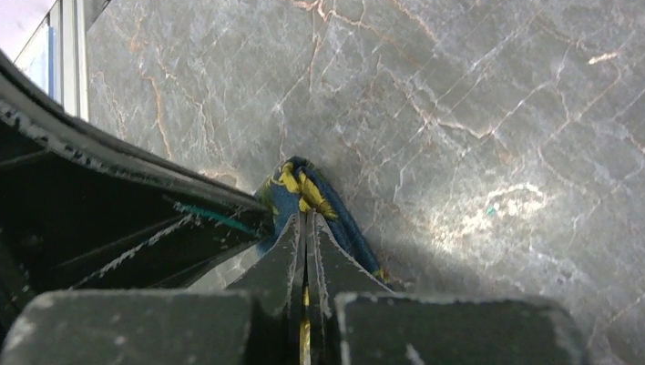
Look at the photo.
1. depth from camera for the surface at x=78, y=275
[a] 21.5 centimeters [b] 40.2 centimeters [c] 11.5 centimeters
[c]
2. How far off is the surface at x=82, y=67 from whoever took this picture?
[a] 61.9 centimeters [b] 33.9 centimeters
[b]
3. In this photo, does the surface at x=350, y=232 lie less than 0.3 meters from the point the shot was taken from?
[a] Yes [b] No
[a]
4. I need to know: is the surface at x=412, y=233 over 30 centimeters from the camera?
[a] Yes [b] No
[b]
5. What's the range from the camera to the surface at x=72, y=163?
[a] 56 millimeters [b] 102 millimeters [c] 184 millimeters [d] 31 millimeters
[b]
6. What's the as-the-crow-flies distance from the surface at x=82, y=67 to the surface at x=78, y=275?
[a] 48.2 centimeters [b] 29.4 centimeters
[b]
